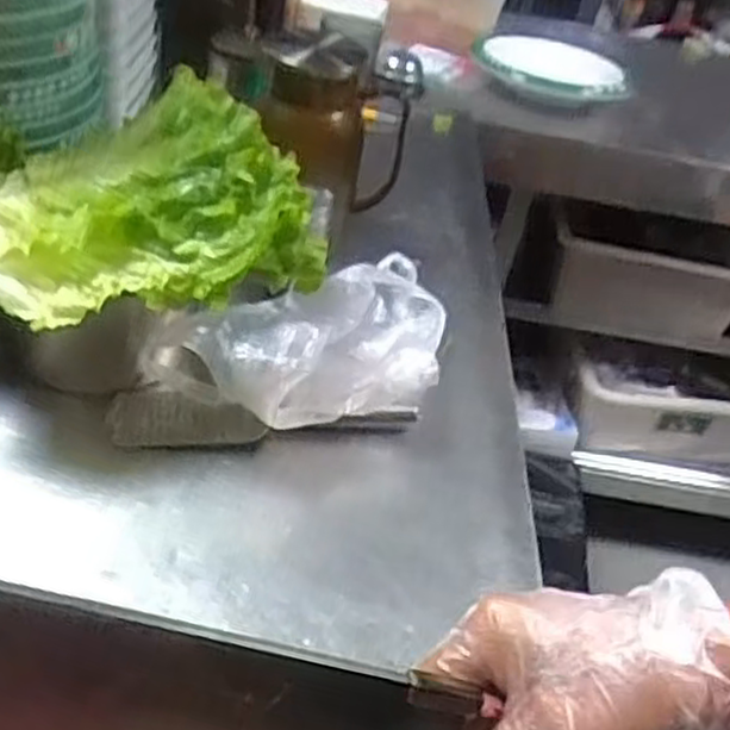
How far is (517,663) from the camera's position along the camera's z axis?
0.307 meters

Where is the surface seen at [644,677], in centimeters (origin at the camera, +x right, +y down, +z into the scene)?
(9.3, 10.4, 30.2)

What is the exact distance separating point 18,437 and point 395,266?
34.0 cm

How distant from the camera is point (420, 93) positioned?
1478 mm

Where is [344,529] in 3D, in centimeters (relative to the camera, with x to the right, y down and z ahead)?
(-1.3, 10.7, 58.8)

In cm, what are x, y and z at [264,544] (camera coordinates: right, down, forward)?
(-6.3, 11.3, 56.4)

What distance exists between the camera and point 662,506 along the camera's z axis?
1.716 meters

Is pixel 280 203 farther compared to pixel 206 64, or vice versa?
pixel 206 64

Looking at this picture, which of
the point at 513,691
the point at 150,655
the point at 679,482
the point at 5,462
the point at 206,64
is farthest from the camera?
the point at 679,482

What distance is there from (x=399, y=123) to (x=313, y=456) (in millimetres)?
497

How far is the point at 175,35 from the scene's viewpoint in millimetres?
1025

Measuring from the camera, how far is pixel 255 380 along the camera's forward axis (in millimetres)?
586

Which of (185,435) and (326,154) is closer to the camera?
(185,435)

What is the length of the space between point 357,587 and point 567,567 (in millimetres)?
991

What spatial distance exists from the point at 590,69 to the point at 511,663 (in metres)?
2.040

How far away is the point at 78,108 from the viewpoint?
75.1 cm

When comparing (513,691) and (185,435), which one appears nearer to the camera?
(513,691)

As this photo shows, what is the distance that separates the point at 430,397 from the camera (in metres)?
0.687

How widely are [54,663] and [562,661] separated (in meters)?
0.163

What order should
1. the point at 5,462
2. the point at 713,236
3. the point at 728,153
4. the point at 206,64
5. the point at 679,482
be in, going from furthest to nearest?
the point at 728,153
the point at 679,482
the point at 713,236
the point at 206,64
the point at 5,462

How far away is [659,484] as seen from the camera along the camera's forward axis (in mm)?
1712

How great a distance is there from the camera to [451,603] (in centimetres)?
54.6

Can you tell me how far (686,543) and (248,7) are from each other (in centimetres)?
126.3
